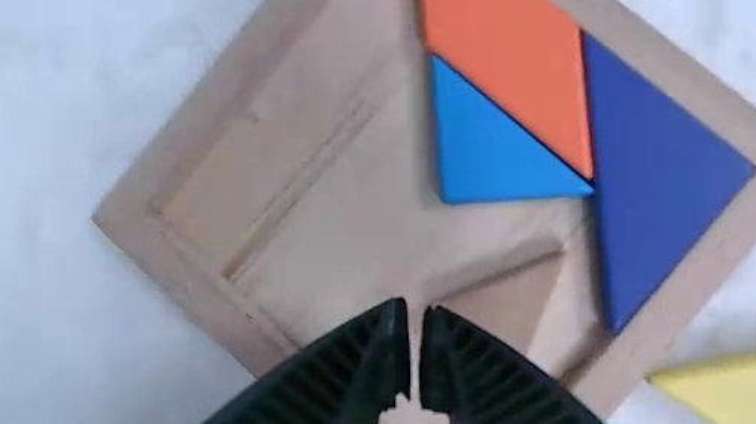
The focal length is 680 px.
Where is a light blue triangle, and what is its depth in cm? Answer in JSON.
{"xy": [489, 146], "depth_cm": 15.6}
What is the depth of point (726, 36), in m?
0.152
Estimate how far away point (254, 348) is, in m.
0.164
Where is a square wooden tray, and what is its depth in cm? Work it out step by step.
Location: (254, 51)
Edges: (242, 30), (660, 365)
Apparent span = √((660 - 242)² + (365 - 30)²) = 536 px
Physical span ≈ 12.6 cm
Depth = focal length × physical span / apparent span = 680 × 12.6 / 536 = 16.0 cm
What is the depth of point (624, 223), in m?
0.150
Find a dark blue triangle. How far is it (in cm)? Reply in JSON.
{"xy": [653, 179], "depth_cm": 14.9}
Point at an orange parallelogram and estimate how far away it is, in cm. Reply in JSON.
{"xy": [502, 27], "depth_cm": 15.5}
